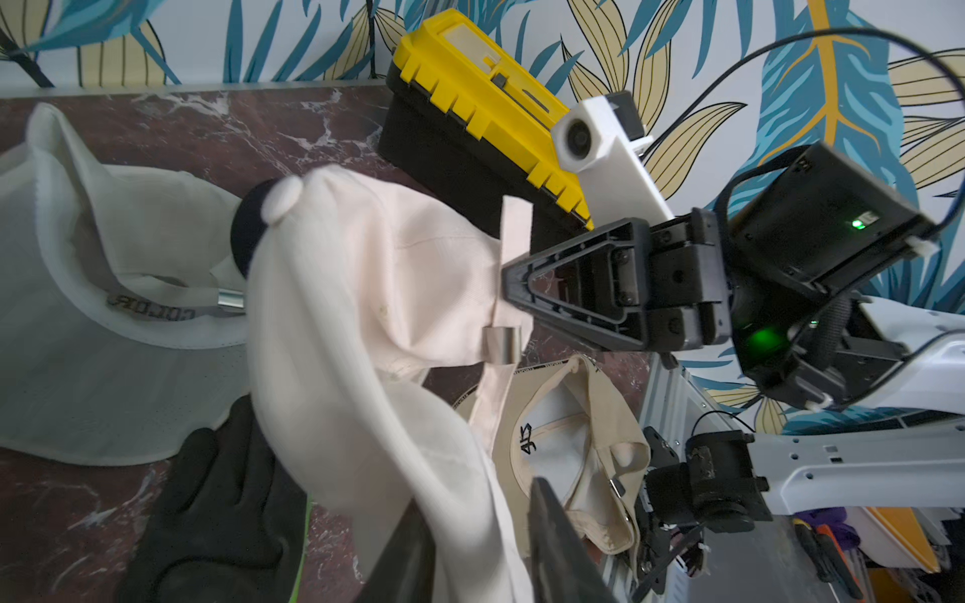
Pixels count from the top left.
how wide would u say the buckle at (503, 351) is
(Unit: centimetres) 1.7 centimetres.
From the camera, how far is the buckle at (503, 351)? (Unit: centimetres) 15.3 centimetres.
